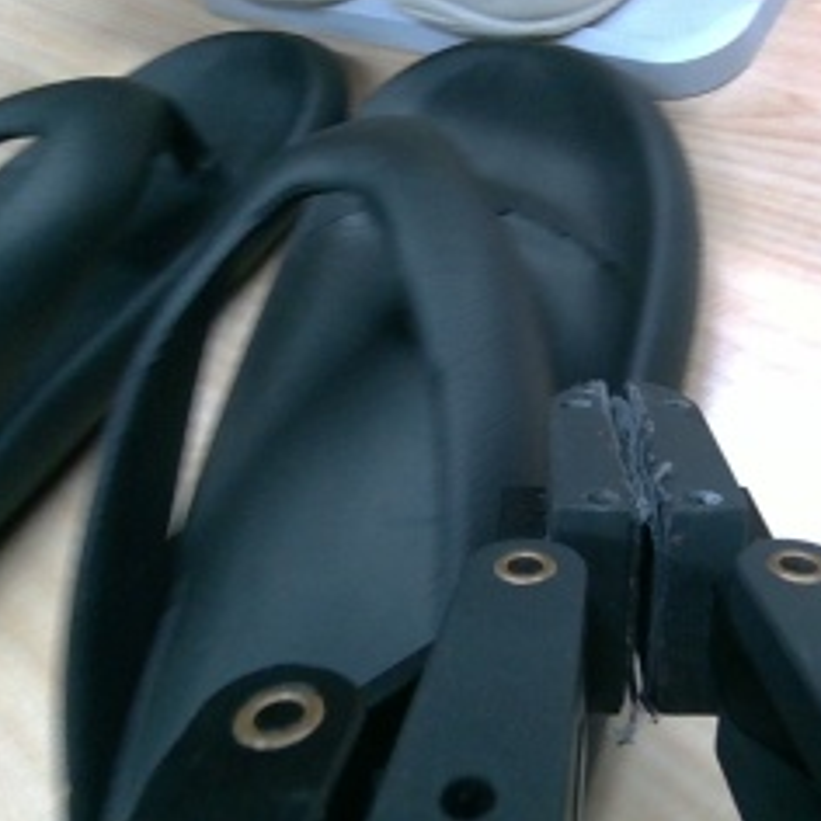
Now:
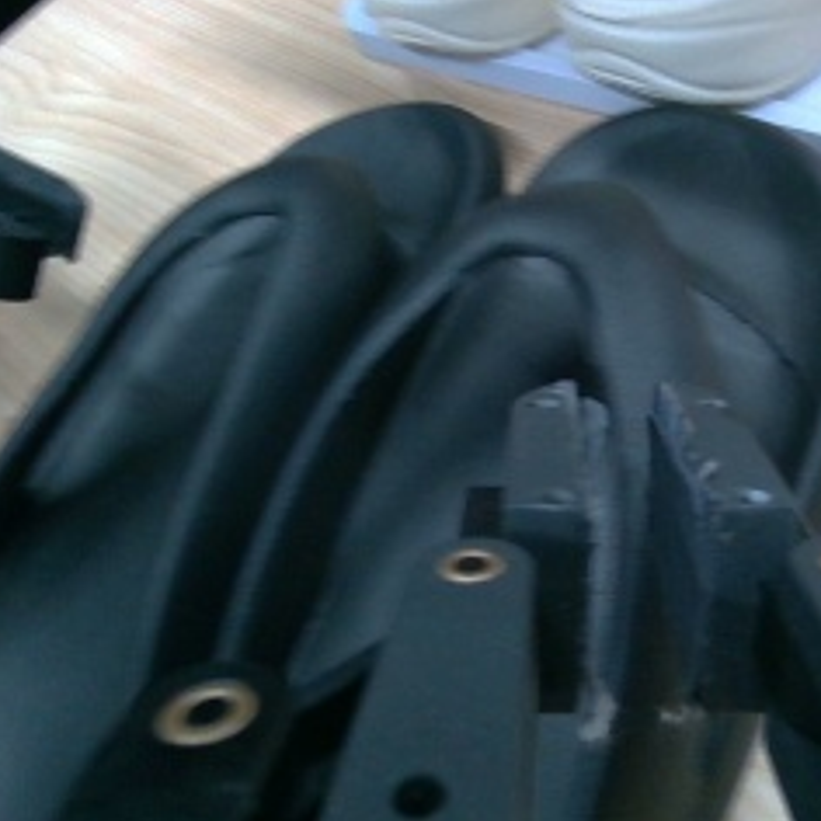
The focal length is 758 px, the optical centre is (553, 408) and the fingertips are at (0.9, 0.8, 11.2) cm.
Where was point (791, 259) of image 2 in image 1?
[605, 180]
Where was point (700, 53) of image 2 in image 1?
out of view
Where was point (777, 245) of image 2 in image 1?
[591, 168]
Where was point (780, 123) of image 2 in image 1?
[596, 51]
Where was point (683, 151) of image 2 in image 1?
[494, 86]
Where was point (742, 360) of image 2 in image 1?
[562, 272]
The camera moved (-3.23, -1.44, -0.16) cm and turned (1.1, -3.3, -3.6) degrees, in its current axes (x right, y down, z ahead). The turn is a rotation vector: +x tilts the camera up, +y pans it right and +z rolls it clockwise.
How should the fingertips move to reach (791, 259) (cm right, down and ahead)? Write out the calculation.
Match in image 1: (605, 180)
Lens distortion: small
Without the rotation = (605, 180) rotated by (-1.1, 3.3, 3.6) degrees = (662, 200)
Shift in x = 662 − 791 = -129 px
Pixels from centre = 662 − 553 = 109 px
Depth = (focal length × move right − pixels from centre × move ahead) / shift = (758 × (-3.23) − 109 × (-0.16)) / (-129) = (-2448.34 − (-17.44)) / (-129) = -2430.9 / (-129) = 18.8 cm
Right of the camera = (x − centre x) × depth / focal length = (791 − 553) × 18.8 / 758 = 5.9 cm
Down from the camera = (y − centre y) × depth / focal length = (259 − 408) × 18.8 / 758 = -3.7 cm
From the fingertips = (right, down, depth) − fingertips = (5.9, -3.7, 18.8) − (0.9, 0.8, 11.2) = (5.0, -4.5, 7.6) cm
Between the fingers? no
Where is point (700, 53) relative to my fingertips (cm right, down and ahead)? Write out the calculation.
Match in image 1: out of view, so can't triangulate
Estimated depth ≈ 20.6 cm
Right of the camera = (x − centre x) × depth / focal length = (700 − 553) × 20.6 / 758 = 4.0 cm
Down from the camera = (y − centre y) × depth / focal length = (53 − 408) × 20.6 / 758 = -9.6 cm
From the fingertips = (right, down, depth) − fingertips = (4.0, -9.6, 20.6) − (0.9, 0.8, 11.2) = (3.1, -10.4, 9.4) cm
Between the fingers? no
